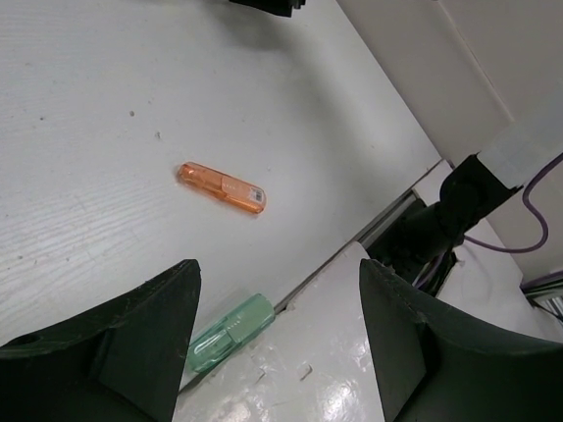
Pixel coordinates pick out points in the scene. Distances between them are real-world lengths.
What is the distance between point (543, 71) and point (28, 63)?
0.709 m

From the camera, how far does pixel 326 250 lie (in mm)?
407

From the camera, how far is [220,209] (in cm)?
34.4

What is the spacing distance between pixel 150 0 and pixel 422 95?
522mm

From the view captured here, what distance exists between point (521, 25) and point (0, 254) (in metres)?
0.752

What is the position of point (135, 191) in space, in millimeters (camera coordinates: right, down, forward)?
(-112, -15, 300)

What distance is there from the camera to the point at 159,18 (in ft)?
1.345

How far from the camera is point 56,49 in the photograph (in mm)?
314

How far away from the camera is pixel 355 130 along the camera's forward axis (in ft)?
1.870

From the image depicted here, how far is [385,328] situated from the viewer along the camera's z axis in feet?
0.340

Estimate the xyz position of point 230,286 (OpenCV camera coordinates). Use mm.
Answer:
(-41, 61, 314)

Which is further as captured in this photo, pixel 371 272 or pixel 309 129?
pixel 309 129

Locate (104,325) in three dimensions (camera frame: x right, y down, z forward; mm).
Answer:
(-39, 25, 84)

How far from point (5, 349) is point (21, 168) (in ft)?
0.762

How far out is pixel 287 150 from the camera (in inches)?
17.54

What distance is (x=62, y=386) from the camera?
0.203 feet

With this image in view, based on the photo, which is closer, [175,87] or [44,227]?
[44,227]

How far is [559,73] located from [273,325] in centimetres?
62.6

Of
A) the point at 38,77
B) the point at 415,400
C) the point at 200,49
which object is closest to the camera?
the point at 415,400

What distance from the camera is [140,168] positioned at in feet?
1.027

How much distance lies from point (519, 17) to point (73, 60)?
25.84 inches

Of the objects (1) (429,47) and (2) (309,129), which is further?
(1) (429,47)

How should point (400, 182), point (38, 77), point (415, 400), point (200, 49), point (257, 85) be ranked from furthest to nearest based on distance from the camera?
point (400, 182), point (257, 85), point (200, 49), point (38, 77), point (415, 400)
